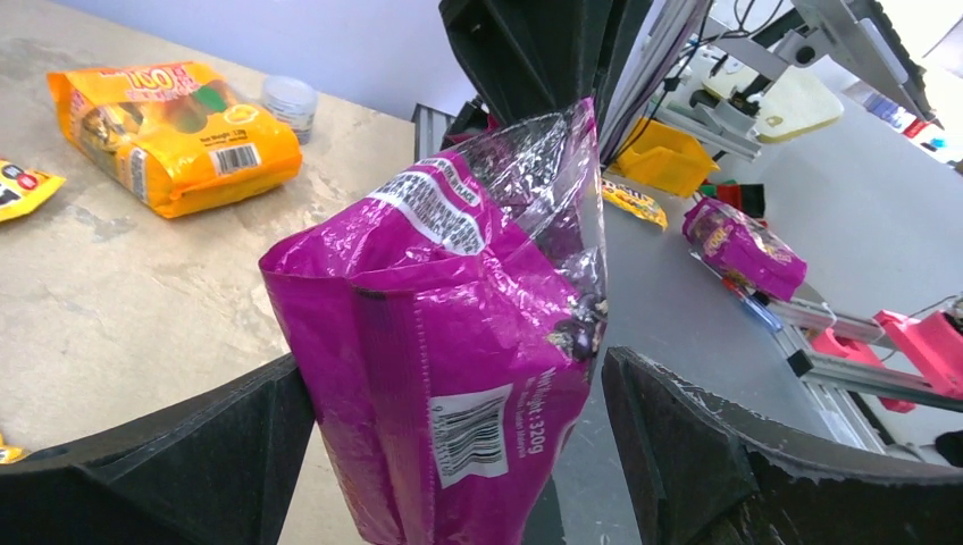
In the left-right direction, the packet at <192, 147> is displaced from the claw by 23.2 centimeters to the left.
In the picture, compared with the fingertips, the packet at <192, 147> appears higher.
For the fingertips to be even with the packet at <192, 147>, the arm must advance 26.1 centimeters.
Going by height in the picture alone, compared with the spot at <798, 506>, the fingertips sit higher.
